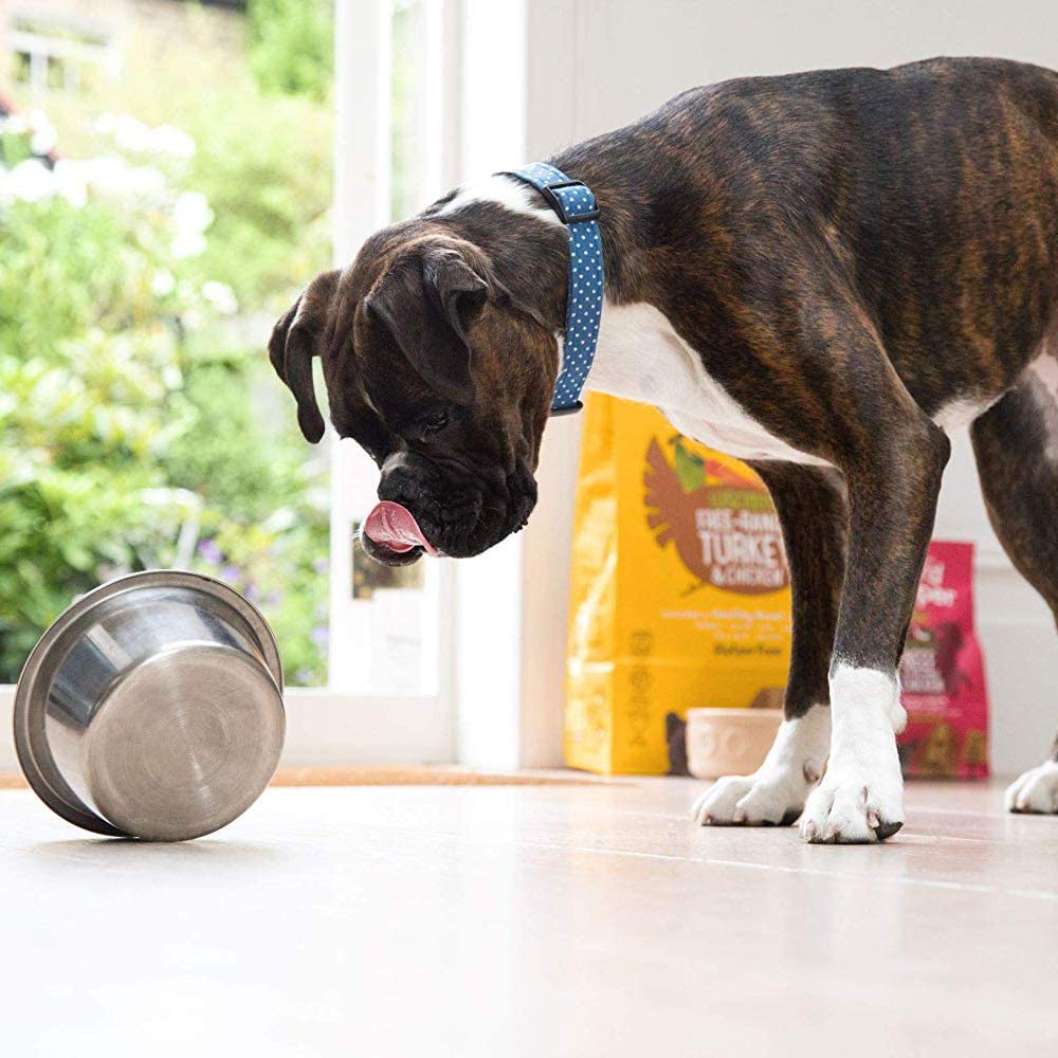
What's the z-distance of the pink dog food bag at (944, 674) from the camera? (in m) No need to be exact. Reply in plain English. 2.1 m or so.
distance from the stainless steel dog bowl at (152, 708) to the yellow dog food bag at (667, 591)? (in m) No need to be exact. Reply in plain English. Close to 0.9 m.
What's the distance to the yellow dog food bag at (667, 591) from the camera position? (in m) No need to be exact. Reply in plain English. Roughly 2.1 m.
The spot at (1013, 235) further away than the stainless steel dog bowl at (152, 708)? Yes
